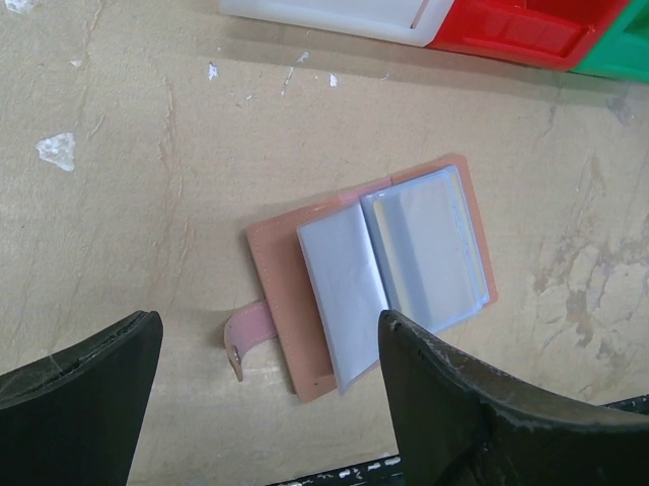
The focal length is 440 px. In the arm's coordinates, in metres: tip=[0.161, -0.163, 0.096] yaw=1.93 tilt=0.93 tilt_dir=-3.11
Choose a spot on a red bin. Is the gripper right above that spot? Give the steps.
Red bin: at (535, 32)
Going straight down, the gripper lands at: (209, 299)
Error right in the image: about 0.185 m
Error up in the image: about 0.157 m
Image right, in the arm's axes = (cos(yaw), sin(yaw)) = (cos(1.93), sin(1.93)) = (-0.352, 0.936)
Image up, in the arm's axes = (-sin(yaw), cos(yaw)) = (-0.936, -0.352)
Move = error right * image right + error up * image up = 0.185 * (-0.352, 0.936) + 0.157 * (-0.936, -0.352) = (-0.212, 0.118) m
Goal = tip + move = (0.161, -0.163) + (-0.212, 0.118) = (-0.051, -0.045) m
Distance to move = sqrt((-0.212)^2 + 0.118^2) = 0.243 m
Lined up (within 0.02 m)? 0.243 >= 0.02, so no
